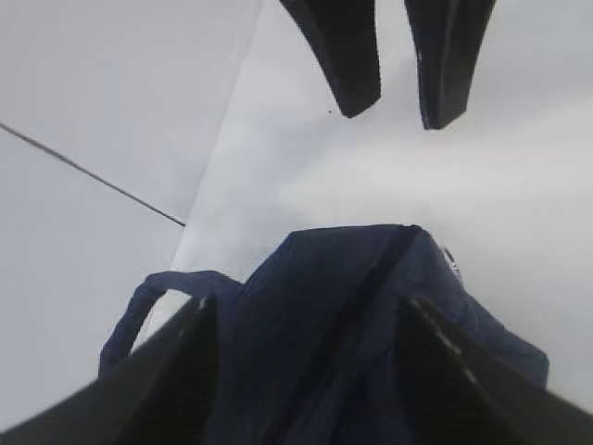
How far is point (437, 367) from me, looking through this camera, in mm?

88mm

which one closer to camera, point (95, 312) or point (384, 209)?

point (384, 209)

Depth to point (82, 421), please. Measure in mm.

67mm

how far away is point (554, 264) from the camera in this shot
Measure in mm.

292mm

Can you tell how far point (229, 221) is from the camera, in mm?

486mm

What's the camera depth reading for point (17, 208), in mm?

427mm

Measure how far point (95, 312) and point (384, 209) are from each other. Measure in mm.

323mm

